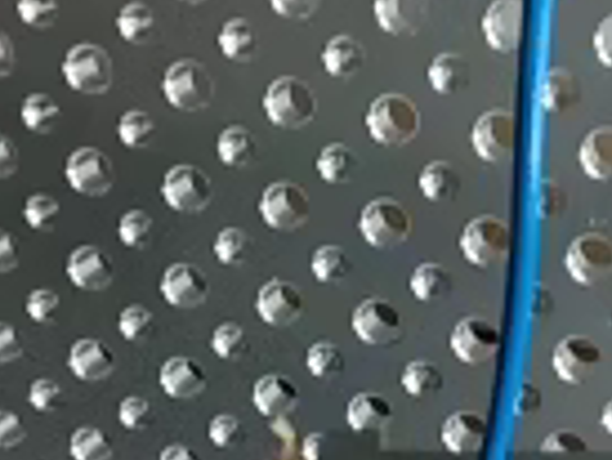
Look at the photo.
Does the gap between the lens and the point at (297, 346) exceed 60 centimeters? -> nope
